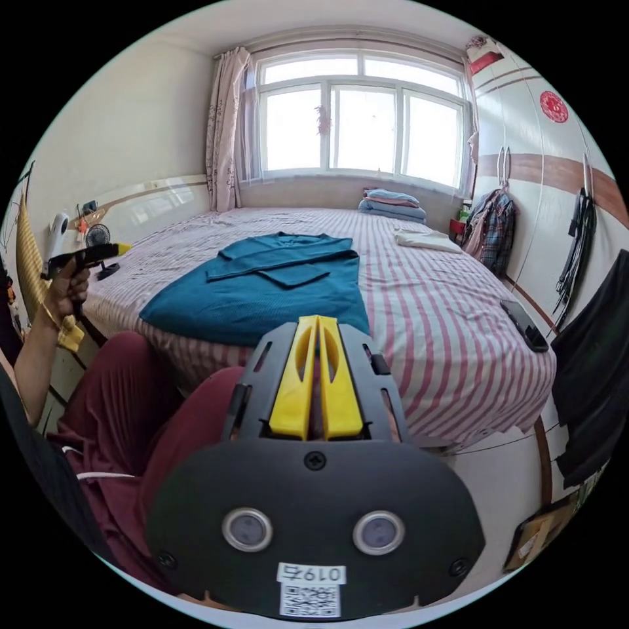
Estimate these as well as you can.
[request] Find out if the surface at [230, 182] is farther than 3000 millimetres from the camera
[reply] No.
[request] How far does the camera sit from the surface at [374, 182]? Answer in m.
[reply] It's about 1.86 metres away.
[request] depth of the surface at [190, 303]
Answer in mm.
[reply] Close to 418 millimetres.
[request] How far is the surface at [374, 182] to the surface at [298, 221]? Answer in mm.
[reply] My estimate is 1389 millimetres.
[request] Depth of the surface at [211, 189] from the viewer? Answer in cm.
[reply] The camera is 197 centimetres from the surface at [211, 189].
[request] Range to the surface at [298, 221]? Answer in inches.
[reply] That's 52 inches.
